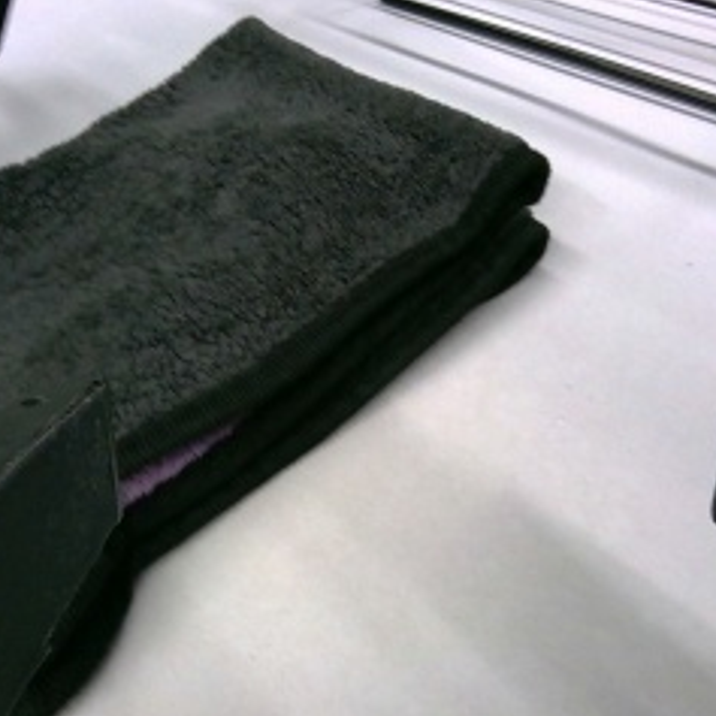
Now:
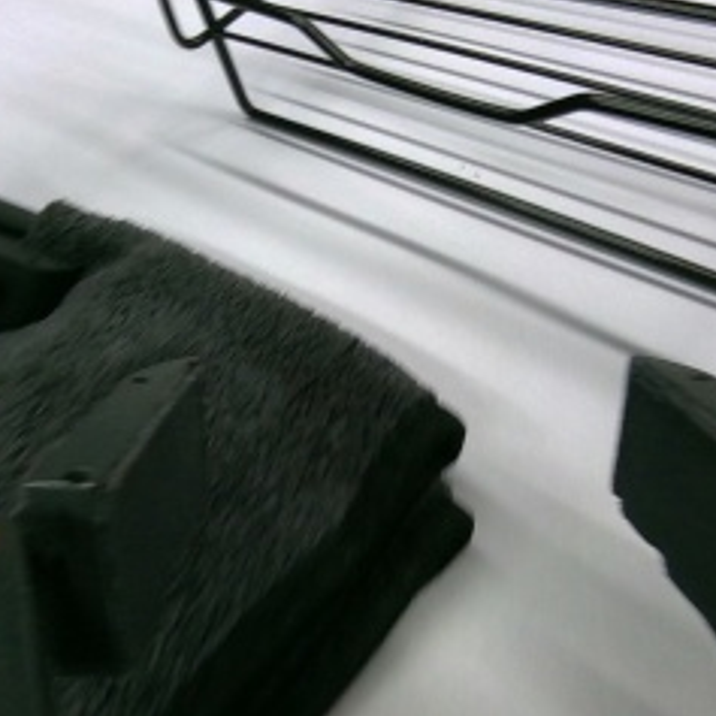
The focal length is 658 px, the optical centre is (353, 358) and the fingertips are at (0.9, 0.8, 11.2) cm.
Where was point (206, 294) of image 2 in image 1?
[355, 91]
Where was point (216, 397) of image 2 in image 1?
[364, 149]
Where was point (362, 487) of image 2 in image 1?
[472, 199]
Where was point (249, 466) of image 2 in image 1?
[386, 191]
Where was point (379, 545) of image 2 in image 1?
[478, 241]
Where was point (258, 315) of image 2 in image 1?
[396, 103]
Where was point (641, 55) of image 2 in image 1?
out of view
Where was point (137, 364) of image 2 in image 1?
[306, 128]
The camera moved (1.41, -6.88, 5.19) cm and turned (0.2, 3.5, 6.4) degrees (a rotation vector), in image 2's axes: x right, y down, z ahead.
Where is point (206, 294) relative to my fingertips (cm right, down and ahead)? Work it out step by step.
Same point in image 1: (355, 91)
Lens distortion: small
Without the rotation = (355, 91) rotated by (-0.2, -3.5, -6.4) degrees = (285, 97)
Shift in y = 97 − 294 = -197 px
Pixels from centre = 97 − 358 = -261 px
Depth = (focal length × move down − pixels from centre × move ahead) / shift = (658 × (-6.88) − (-261) × 5.19) / (-197) = (-4527.04 − (-1354.59)) / (-197) = -3172.45 / (-197) = 16.1 cm
Right of the camera = (x − centre x) × depth / focal length = (206 − 353) × 16.1 / 658 = -3.6 cm
Down from the camera = (y − centre y) × depth / focal length = (294 − 358) × 16.1 / 658 = -1.6 cm
From the fingertips = (right, down, depth) − fingertips = (-3.6, -1.6, 16.1) − (0.9, 0.8, 11.2) = (-4.5, -2.4, 4.9) cm
If I closed now, would that point be between the fingertips? no
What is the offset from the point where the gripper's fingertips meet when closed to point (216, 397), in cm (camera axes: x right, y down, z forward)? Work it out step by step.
Same point in image 1: (364, 149)
Lens distortion: small
Without the rotation = (364, 149) rotated by (-0.2, -3.5, -6.4) degrees = (301, 153)
Shift in y = 153 − 397 = -244 px
Pixels from centre = 153 − 358 = -205 px
Depth = (focal length × move down − pixels from centre × move ahead) / shift = (658 × (-6.88) − (-205) × 5.19) / (-244) = (-4527.04 − (-1063.95)) / (-244) = -3463.09 / (-244) = 14.2 cm
Right of the camera = (x − centre x) × depth / focal length = (216 − 353) × 14.2 / 658 = -3.0 cm
Down from the camera = (y − centre y) × depth / focal length = (397 − 358) × 14.2 / 658 = 0.8 cm
From the fingertips = (right, down, depth) − fingertips = (-3.0, 0.8, 14.2) − (0.9, 0.8, 11.2) = (-3.9, 0.0, 3.0) cm
If I closed now, would that point be between the fingertips? no
